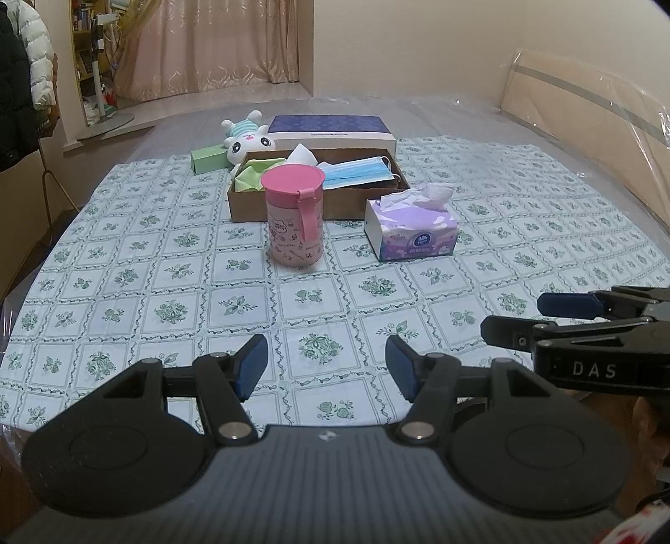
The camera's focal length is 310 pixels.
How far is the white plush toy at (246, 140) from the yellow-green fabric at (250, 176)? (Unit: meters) Best guess: 0.188 m.
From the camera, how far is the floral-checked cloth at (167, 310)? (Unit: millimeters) Somewhere near 407 mm.
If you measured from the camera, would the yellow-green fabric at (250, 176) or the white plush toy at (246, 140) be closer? Closer: the yellow-green fabric
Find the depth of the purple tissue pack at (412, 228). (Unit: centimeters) Approximately 46.3 cm.
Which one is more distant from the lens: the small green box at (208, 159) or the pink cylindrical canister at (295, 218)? Looks like the small green box.
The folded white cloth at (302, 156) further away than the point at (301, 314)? yes
